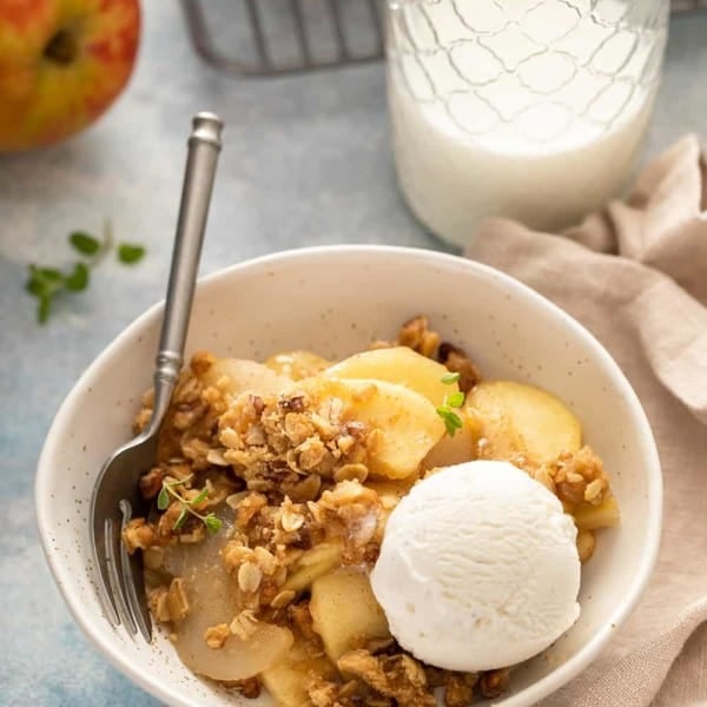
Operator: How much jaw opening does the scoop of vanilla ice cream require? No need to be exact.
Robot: 5 cm
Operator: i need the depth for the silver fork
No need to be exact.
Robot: 52 cm
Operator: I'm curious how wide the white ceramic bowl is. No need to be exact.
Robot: 17 cm
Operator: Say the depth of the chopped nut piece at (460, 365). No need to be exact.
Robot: 55 cm
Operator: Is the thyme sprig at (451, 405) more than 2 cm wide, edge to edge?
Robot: no
